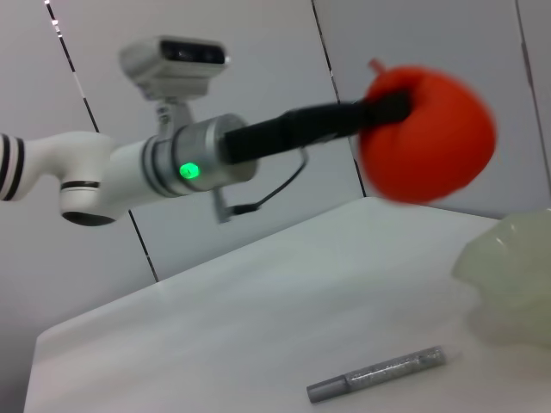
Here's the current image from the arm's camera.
[INFO] the plate at (508, 275) camera depth (centimetres): 45.1
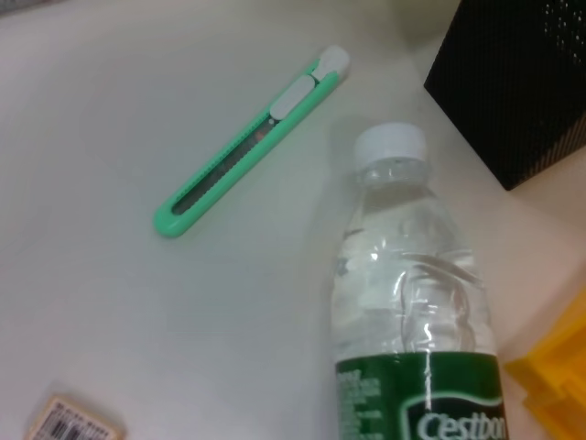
[INFO] the eraser at (78, 424) camera depth (centimetres): 21.3
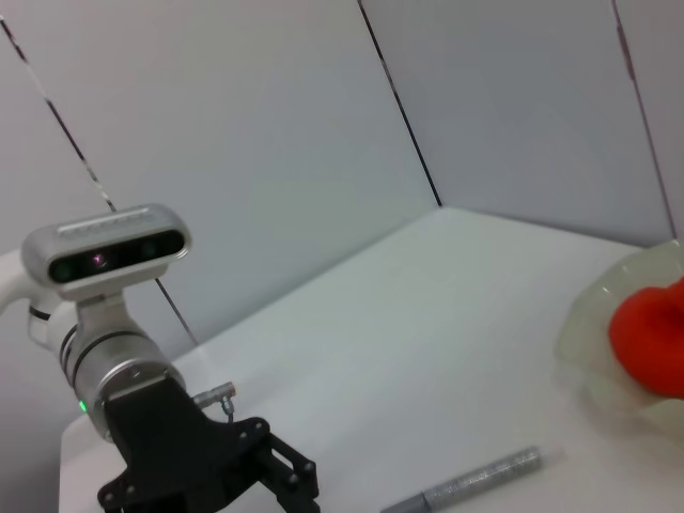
[INFO] the orange at (647, 326) camera depth (centimetres): 42.5
